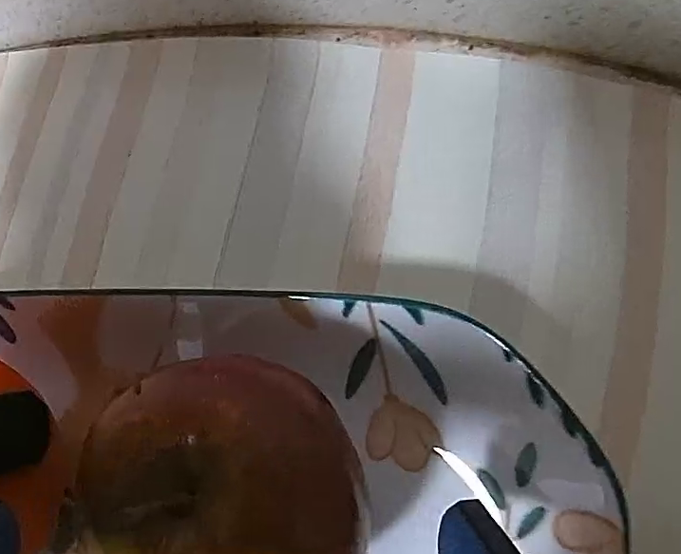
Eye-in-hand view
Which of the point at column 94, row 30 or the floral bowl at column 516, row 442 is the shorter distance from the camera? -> floral bowl at column 516, row 442
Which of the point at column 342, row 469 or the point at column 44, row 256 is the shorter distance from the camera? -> point at column 342, row 469
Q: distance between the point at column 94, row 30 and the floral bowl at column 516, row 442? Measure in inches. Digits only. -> 8.4
